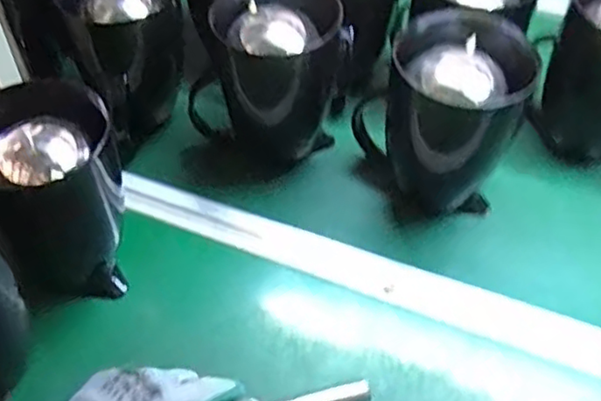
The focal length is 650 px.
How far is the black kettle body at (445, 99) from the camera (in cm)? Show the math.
Edge pixels: (497, 16), (418, 213)
Real span ≈ 21.5 cm
Span in pixels = √((497 - 418)² + (213 - 16)²) = 212 px
Distance from the camera = focal length × real span / span in pixels = 650 × 21.5 / 212 = 65.9 cm
